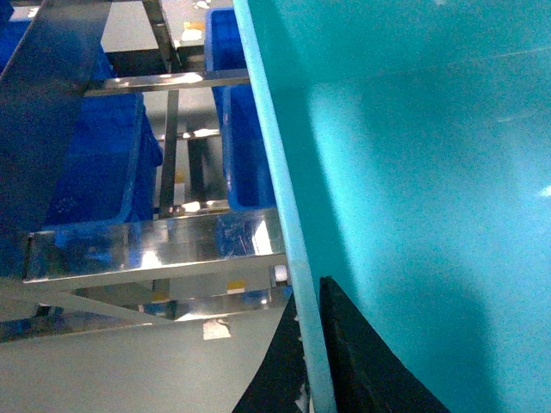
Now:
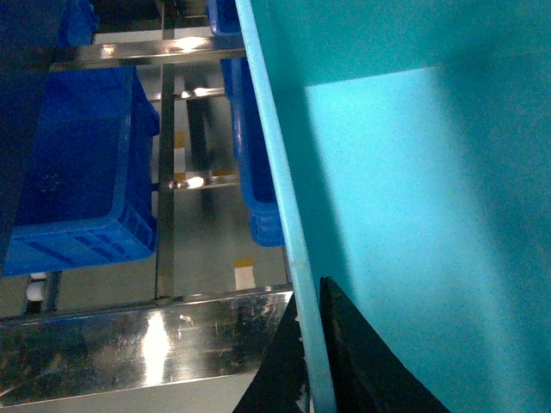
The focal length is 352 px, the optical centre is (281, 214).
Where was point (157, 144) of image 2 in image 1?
[159, 175]
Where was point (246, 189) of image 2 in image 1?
[232, 196]
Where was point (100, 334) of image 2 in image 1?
[115, 236]
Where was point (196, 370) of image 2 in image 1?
[178, 258]
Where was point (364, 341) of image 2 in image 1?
on the gripper
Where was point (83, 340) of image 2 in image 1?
[104, 239]
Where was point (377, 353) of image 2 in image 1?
on the gripper
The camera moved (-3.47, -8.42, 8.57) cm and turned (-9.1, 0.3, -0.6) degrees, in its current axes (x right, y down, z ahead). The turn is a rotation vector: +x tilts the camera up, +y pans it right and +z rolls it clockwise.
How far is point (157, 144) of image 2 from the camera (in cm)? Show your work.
In image 1: (159, 175)
Lens distortion: small
Corrected for the turn = (159, 175) rotated by (9.1, -0.3, 0.6) degrees = (154, 115)
Shift in y = 115 - 144 = -29 px
Pixels from centre = 115 - 214 = -99 px
Depth = (focal length × move down - pixels from centre × move ahead) / shift = (352 × (-8.42) - (-99) × 8.57) / (-29) = (-2963.84 - (-848.43)) / (-29) = -2115.41 / (-29) = 72.9 cm
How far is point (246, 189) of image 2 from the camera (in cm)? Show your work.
In image 1: (232, 196)
Lens distortion: small
Corrected for the turn = (232, 196) rotated by (9.1, -0.3, 0.6) degrees = (230, 138)
Shift in y = 138 - 189 = -51 px
Pixels from centre = 138 - 214 = -76 px
Depth = (focal length × move down - pixels from centre × move ahead) / shift = (352 × (-8.42) - (-76) × 8.57) / (-51) = (-2963.84 - (-651.32)) / (-51) = -2312.52 / (-51) = 45.3 cm
